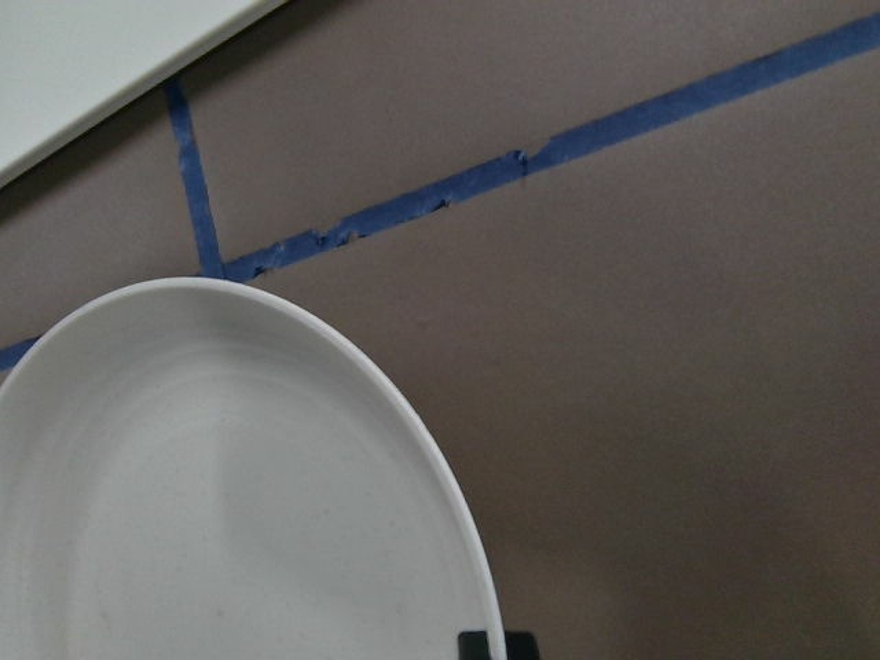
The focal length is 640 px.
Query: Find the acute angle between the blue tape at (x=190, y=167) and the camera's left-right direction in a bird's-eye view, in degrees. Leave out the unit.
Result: 74
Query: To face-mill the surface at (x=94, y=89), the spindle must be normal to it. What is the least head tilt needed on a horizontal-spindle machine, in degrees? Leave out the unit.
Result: 84
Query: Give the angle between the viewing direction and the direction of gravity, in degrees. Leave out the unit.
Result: 20
